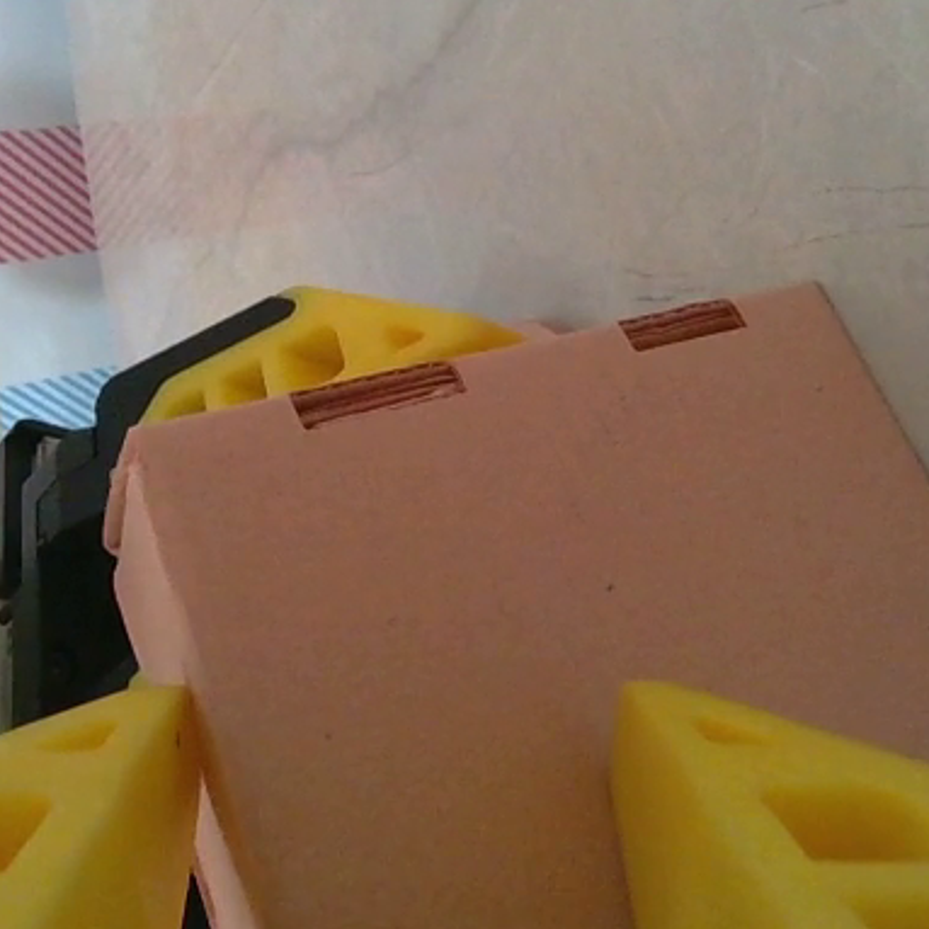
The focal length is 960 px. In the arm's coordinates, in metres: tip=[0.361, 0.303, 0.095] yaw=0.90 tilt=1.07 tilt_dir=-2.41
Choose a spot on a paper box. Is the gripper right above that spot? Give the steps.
Paper box: pixel (595, 593)
Spot straight below the gripper: (404, 733)
Error right in the image: about -0.001 m
Error up in the image: about 0.008 m
Image right, in the arm's axes = (cos(yaw), sin(yaw)) = (cos(0.90), sin(0.90)) = (0.622, 0.783)
Image up, in the arm's axes = (-sin(yaw), cos(yaw)) = (-0.783, 0.622)
Move = error right * image right + error up * image up = -0.001 * (0.622, 0.783) + 0.008 * (-0.783, 0.622) = (-0.007, 0.004) m
Target = tip + move = (0.361, 0.303) + (-0.007, 0.004) = (0.354, 0.307) m
Length of the move = sqrt((-0.007)^2 + 0.004^2) = 0.008 m
Lined up (within 0.02 m)? 0.008 < 0.02, so yes
